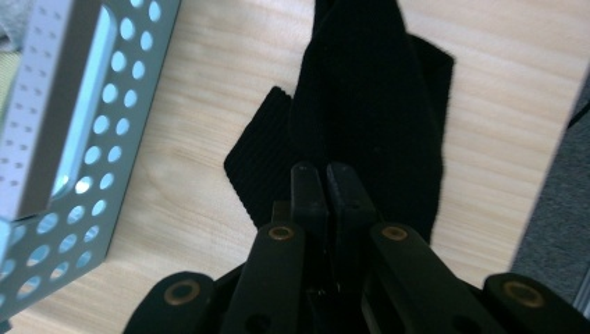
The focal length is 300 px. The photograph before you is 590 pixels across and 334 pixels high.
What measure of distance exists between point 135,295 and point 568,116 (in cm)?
26.0

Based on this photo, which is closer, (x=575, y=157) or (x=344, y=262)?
(x=344, y=262)

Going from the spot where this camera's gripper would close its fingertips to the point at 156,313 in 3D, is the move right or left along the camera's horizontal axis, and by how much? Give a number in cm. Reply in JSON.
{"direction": "left", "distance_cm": 3.2}

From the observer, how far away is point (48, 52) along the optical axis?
0.091 m

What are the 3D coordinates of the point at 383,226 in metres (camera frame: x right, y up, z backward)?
(0.022, -0.015, -0.076)

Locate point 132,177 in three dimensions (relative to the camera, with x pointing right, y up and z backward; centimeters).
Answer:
(-9.6, -0.6, -17.9)

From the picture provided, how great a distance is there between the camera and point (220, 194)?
0.570 feet

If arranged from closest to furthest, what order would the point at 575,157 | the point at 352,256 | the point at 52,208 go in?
the point at 352,256
the point at 52,208
the point at 575,157

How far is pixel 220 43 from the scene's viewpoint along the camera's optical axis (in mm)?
169

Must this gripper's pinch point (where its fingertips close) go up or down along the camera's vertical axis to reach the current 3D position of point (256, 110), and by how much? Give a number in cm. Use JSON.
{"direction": "up", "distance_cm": 3.6}

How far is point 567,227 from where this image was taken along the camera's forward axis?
29.10 inches

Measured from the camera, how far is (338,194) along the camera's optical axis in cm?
8.5

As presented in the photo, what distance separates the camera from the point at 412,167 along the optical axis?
151 millimetres

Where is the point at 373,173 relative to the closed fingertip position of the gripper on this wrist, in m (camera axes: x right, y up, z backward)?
(0.031, 0.003, -0.042)

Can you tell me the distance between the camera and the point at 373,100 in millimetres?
154

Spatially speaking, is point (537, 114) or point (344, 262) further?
point (537, 114)

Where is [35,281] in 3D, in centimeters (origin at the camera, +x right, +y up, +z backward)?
(-11.4, -5.1, -13.2)

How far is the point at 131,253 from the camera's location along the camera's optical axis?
18.2 cm

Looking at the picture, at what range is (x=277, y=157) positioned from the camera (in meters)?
0.160

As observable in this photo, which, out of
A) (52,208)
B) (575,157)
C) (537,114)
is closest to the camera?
(52,208)

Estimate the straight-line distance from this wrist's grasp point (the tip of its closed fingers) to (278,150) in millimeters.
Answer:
52

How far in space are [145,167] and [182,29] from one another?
82 millimetres

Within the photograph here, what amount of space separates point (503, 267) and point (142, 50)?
0.715 feet

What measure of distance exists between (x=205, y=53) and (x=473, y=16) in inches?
5.66

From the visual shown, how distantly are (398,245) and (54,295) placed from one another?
0.222m

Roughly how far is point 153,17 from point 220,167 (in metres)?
0.083

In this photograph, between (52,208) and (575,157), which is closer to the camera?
(52,208)
